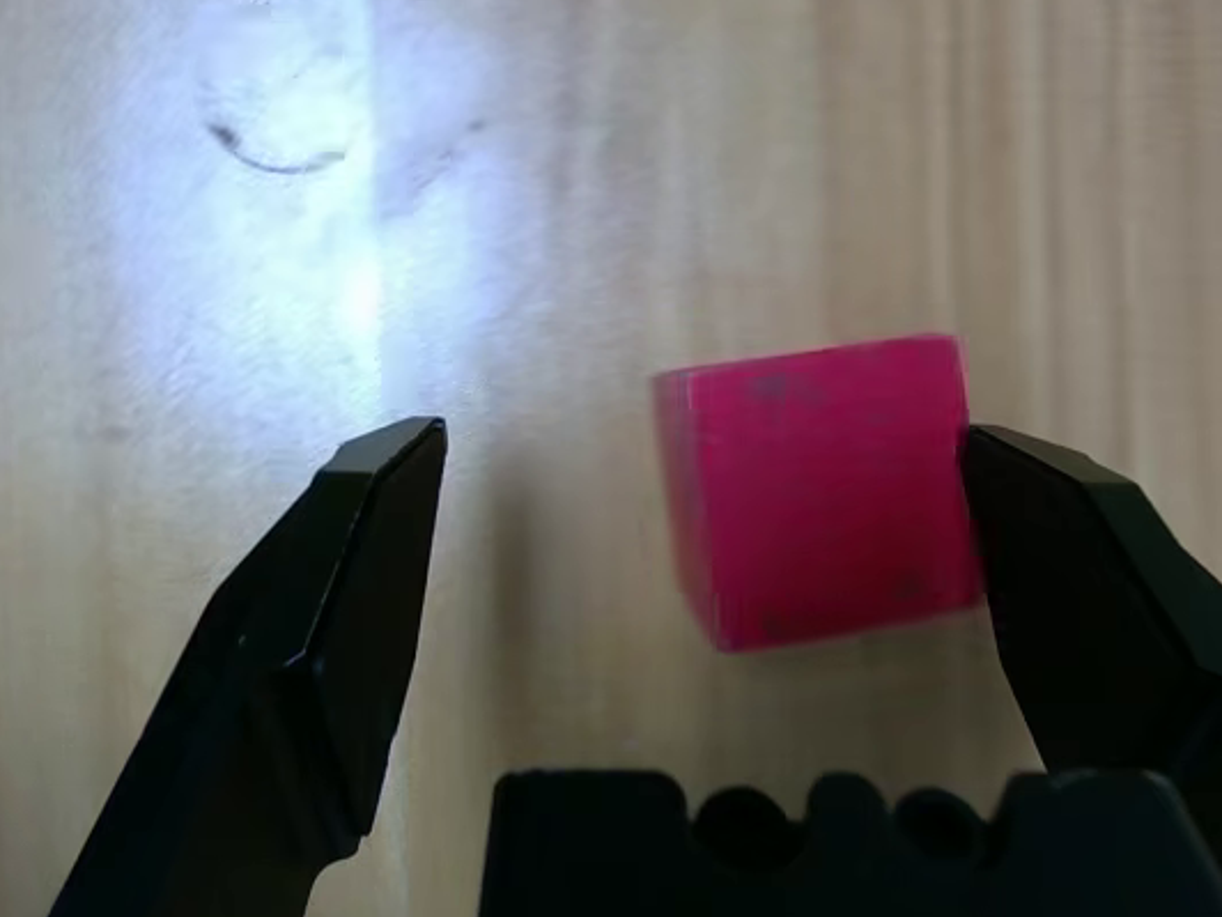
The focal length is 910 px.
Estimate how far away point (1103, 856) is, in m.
0.059
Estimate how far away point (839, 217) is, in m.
0.168
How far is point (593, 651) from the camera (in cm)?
16.2
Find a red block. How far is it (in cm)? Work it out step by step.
Position in the image: (823, 481)
Endpoints: (804, 352), (844, 635)
Span in the image = √((844 - 804)² + (635 - 352)²) = 286 px
Actual span ≈ 3.7 cm
Distance from the camera = focal length × actual span / span in the image = 910 × 3.7 / 286 = 11.8 cm
